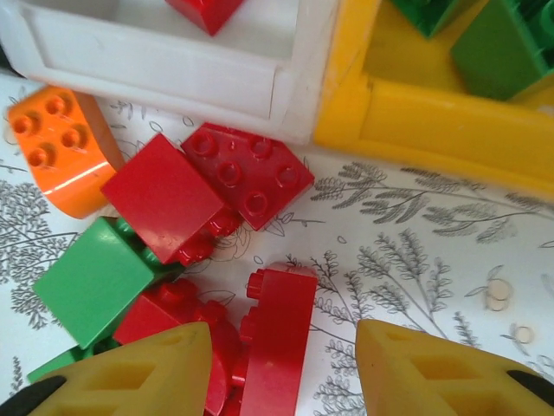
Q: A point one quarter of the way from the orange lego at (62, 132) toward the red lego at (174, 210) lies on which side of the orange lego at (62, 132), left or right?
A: right
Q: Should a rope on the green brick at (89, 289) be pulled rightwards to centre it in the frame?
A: yes
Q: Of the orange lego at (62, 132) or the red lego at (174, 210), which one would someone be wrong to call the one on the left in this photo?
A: the red lego
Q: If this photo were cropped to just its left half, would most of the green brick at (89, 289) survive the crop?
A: yes
